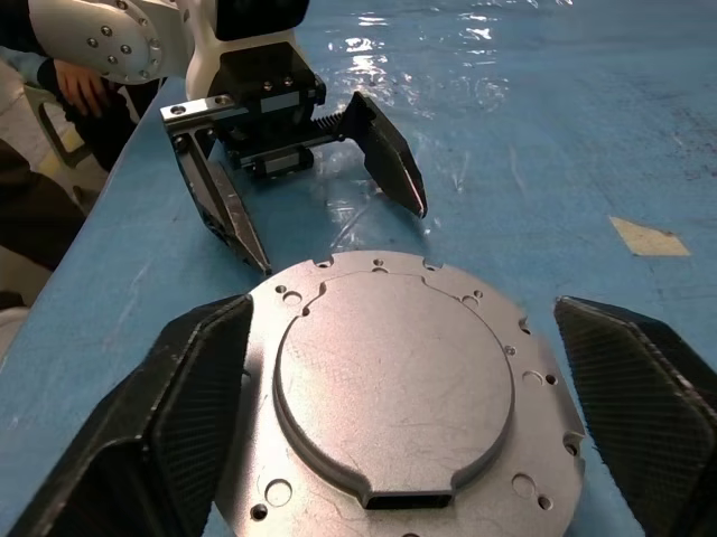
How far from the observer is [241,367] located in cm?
8.9

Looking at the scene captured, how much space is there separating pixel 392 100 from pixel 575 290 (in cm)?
18.5

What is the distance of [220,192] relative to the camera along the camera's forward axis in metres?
0.178

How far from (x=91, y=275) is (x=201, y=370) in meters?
0.155

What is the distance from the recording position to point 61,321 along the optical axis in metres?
0.178

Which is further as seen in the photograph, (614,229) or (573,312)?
(614,229)

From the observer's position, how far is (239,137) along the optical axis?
0.226 m

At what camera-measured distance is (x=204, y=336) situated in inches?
2.93

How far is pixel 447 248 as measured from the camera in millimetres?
199

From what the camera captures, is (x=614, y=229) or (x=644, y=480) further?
(x=614, y=229)

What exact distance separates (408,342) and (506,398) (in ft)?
0.073

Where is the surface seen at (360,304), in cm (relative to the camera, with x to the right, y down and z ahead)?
(0.2, 0.8, 10.4)

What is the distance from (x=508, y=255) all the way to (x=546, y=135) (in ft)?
0.374

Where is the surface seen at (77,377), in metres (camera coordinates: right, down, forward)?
(-0.099, 0.039, 0.160)

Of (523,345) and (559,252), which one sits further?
(559,252)

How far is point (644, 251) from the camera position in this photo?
19.8cm

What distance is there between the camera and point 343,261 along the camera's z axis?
0.124m

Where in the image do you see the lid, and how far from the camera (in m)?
(392, 387), 0.087 m
